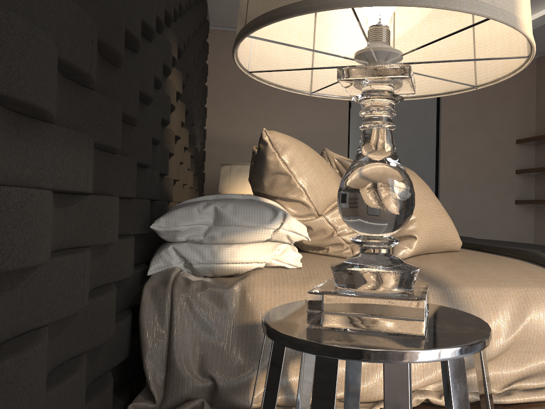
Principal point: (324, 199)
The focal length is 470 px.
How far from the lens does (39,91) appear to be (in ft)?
1.91

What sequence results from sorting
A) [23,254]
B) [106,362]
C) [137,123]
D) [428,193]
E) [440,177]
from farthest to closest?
1. [440,177]
2. [428,193]
3. [137,123]
4. [106,362]
5. [23,254]

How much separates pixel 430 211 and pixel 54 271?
4.31 ft

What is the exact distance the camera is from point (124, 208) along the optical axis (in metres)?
1.24

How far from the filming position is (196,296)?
4.01ft

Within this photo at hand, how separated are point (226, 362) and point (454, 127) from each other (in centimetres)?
428

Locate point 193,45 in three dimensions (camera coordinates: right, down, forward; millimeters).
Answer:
(-804, -955, 2899)

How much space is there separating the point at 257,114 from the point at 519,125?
281 cm

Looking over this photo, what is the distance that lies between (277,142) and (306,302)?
2.61ft

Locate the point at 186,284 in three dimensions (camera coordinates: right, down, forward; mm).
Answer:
(-363, 222, 1235)

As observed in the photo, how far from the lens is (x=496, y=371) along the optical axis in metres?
1.35

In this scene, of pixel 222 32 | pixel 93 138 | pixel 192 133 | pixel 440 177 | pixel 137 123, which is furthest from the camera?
pixel 440 177

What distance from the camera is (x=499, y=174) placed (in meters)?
5.03

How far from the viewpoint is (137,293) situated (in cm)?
131

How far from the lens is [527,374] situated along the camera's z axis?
1349 mm

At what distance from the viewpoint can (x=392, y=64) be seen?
75 cm

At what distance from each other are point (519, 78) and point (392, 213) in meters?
5.03

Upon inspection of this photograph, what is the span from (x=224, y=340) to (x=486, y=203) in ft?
14.1

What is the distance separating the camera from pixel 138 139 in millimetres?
1295

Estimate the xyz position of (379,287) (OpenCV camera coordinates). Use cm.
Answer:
(8, 13, 69)

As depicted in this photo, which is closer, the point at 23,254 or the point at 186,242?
the point at 23,254

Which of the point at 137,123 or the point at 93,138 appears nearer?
the point at 93,138

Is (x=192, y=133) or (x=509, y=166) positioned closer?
(x=192, y=133)
